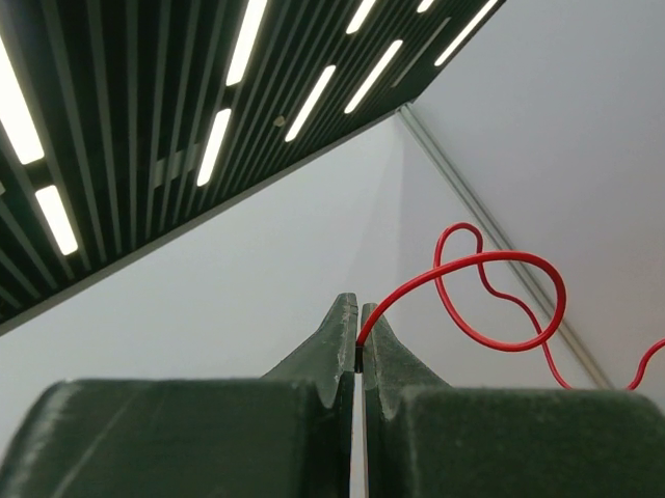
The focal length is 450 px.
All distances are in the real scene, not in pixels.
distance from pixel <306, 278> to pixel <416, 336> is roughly 10.3 inches
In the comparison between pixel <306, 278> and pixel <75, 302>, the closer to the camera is pixel <75, 302>.
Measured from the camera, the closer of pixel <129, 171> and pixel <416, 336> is pixel <416, 336>.
